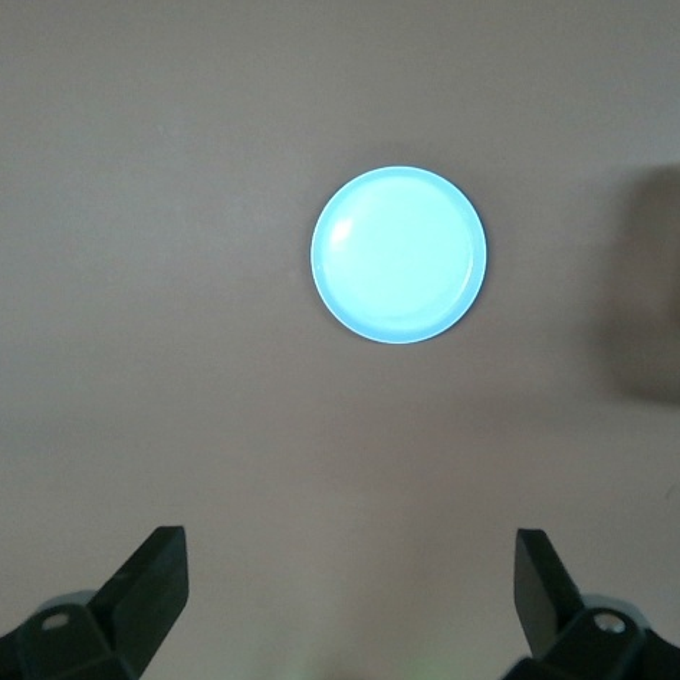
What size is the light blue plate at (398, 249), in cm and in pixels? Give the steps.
Real size ≈ 18.5 cm
Edge pixels: (398, 167), (398, 342)
Size in the image = 342 − 167 = 175 px
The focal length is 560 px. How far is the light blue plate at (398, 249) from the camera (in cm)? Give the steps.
Distance from the camera = focal length × real size / size in the image = 560 × 18.5 / 175 = 59.2 cm
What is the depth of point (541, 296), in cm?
61.1
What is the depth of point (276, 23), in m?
0.576
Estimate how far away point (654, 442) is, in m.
0.631
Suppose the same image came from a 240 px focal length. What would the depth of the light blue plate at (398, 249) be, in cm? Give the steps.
Distance from the camera = focal length × real size / size in the image = 240 × 18.5 / 175 = 25.4 cm
